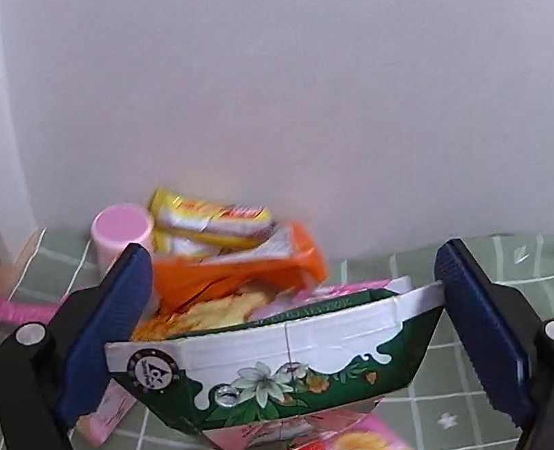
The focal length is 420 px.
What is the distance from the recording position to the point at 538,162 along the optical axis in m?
0.315

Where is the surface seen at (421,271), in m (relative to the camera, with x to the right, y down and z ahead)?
(0.121, 0.042, 0.340)

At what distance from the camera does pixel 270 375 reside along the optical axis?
0.334ft

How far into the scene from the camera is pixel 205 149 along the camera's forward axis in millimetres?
311

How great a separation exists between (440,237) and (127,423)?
0.989 feet

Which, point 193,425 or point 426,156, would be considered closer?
point 193,425

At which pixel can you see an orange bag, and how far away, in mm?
(229, 273), 271 mm

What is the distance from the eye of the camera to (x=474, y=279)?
0.093 meters

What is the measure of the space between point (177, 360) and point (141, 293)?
0.086 feet

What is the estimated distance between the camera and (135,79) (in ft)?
0.902

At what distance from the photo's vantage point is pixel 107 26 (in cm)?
24.8

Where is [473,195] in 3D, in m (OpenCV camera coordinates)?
(0.170, -0.021, 0.336)

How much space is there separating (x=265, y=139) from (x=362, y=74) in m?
0.086

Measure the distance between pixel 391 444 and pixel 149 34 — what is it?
31.6cm

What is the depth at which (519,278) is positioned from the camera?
31.2 centimetres

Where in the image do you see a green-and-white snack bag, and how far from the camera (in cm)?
(283,368), 10.1 cm

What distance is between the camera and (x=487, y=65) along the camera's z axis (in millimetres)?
262

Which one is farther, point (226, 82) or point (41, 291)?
point (41, 291)

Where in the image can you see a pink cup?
(123, 232)

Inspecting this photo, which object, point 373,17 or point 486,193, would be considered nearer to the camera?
point 373,17
